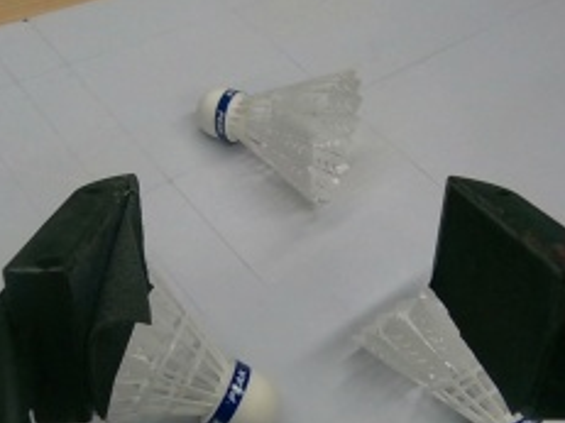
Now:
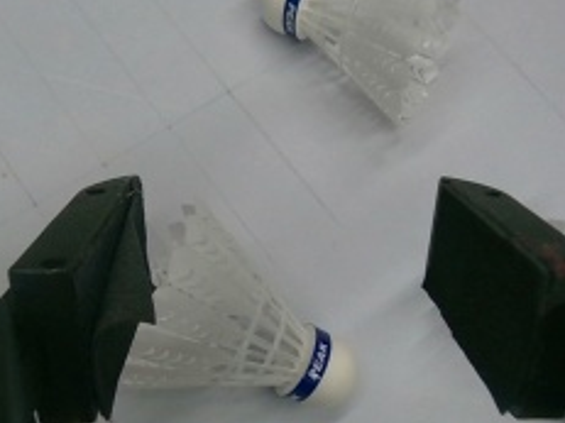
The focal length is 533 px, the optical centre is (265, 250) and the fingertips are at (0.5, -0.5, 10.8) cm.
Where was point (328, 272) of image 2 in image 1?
[254, 323]
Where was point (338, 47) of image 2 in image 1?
[263, 145]
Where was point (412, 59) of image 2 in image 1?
[325, 155]
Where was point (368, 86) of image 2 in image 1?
[289, 174]
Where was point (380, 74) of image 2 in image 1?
[295, 158]
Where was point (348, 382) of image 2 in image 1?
[269, 412]
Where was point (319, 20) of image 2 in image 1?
[244, 123]
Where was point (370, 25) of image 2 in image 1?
[286, 121]
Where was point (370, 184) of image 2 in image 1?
[292, 252]
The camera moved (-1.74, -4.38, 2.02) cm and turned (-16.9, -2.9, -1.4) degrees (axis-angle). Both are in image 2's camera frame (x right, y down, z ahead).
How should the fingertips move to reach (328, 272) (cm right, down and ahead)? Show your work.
Match in image 1: (254, 323)
Lens distortion: small
Corrected for the turn = (254, 323) rotated by (16.9, 2.9, 1.4) degrees = (281, 165)
Disparity in y = 165 − 272 = -107 px
Pixels from centre = 165 − 250 = -85 px
Depth = (focal length × move down − pixels from centre × move ahead) / disparity = (533 × (-4.38) − (-85) × 2.02) / (-107) = (-2334.54 − (-171.7)) / (-107) = -2162.84 / (-107) = 20.2 cm
Right of the camera = (x − centre x) × depth / focal length = (328 − 265) × 20.2 / 533 = 2.4 cm
Down from the camera = (y − centre y) × depth / focal length = (272 − 250) × 20.2 / 533 = 0.8 cm
Offset = (right, down, depth) − fingertips = (2.4, 0.8, 20.2) − (0.5, -0.5, 10.8) = (1.9, 1.3, 9.4) cm
Between the fingers? no
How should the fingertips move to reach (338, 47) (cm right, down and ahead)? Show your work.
Match in image 1: (263, 145)
Lens distortion: small
Corrected for the turn = (263, 145) rotated by (16.9, 2.9, 1.4) degrees = (296, -34)
Disparity in y = -34 − 47 = -81 px
Pixels from centre = -34 − 250 = -284 px
Depth = (focal length × move down − pixels from centre × move ahead) / disparity = (533 × (-4.38) − (-284) × 2.02) / (-81) = (-2334.54 − (-573.68)) / (-81) = -1760.86 / (-81) = 21.7 cm
Right of the camera = (x − centre x) × depth / focal length = (338 − 265) × 21.7 / 533 = 3.0 cm
Down from the camera = (y − centre y) × depth / focal length = (47 − 250) × 21.7 / 533 = -8.3 cm
Offset = (right, down, depth) − fingertips = (3.0, -8.3, 21.7) − (0.5, -0.5, 10.8) = (2.5, -7.8, 10.9) cm
Between the fingers? no
